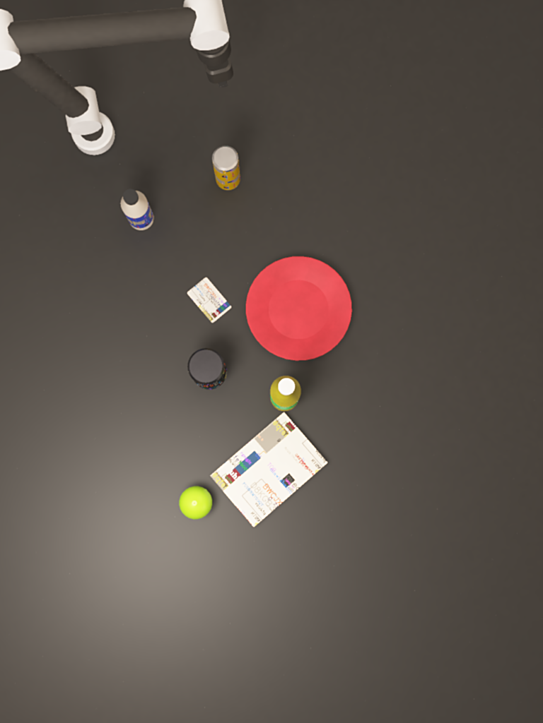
camera-to-surface at (30, 16) distance	6.5 feet
the surface at (30, 16) to the card near (208, 300) dist	2.5 feet
the plate near (298, 308) distance from lens	6.2 feet
direct distance the bottle near (285, 393)–the plate near (298, 308)	1.0 feet
the card near (208, 300) range from camera	6.2 feet
the bottle near (285, 393) distance to camera	5.4 feet
the surface at (220, 156) depth from viewpoint	5.9 feet
